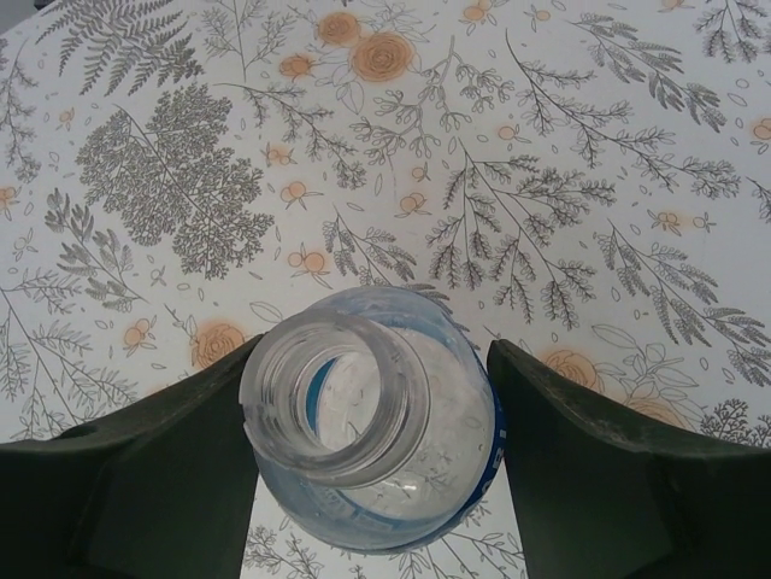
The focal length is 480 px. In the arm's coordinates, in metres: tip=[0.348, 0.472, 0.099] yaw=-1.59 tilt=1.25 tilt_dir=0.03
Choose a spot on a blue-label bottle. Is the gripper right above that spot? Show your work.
Blue-label bottle: pixel (368, 483)
Where the gripper would land: (382, 348)
Gap right in the picture ≈ 0.005 m (measured parallel to the ground, though from here the point appears left of the landing spot)
Gap up in the picture ≈ -0.039 m
Picture right, in the arm's axes = (cos(yaw), sin(yaw)) = (cos(-1.59), sin(-1.59)) = (-0.019, -1.000)
Picture up, in the arm's axes = (-sin(yaw), cos(yaw)) = (1.000, -0.019)
Move = gap right × picture right + gap up × picture up = 0.005 × (-0.019, -1.000) + (-0.039) × (1.000, -0.019) = (-0.039, -0.004) m
Goal = tip + move = (0.348, 0.472) + (-0.039, -0.004) = (0.309, 0.468) m
Length of the move = √((-0.039)² + (-0.004)²) = 0.039 m
Lined up (within 0.02 m)? 0.039 ≥ 0.02, so no
